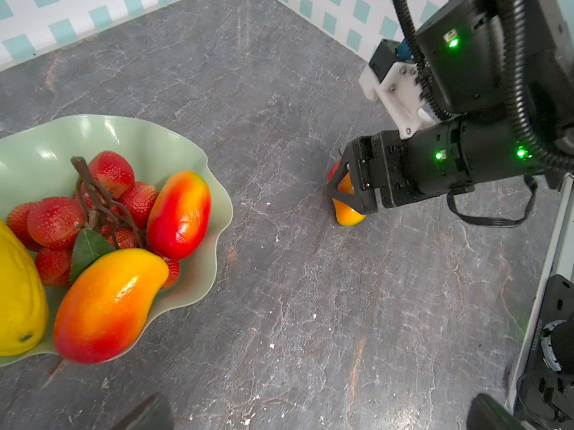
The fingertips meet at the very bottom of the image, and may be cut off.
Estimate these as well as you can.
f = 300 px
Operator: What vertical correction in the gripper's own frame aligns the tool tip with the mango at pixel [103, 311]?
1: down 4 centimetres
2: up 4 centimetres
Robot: 1
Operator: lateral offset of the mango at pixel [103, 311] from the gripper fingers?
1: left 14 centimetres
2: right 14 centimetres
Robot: 1
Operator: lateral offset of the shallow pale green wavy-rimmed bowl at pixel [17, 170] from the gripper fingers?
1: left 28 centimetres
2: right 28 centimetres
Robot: 1
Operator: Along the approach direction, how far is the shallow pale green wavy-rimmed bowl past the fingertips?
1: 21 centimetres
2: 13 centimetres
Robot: 1
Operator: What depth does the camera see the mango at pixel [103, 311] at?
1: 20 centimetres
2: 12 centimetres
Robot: 1
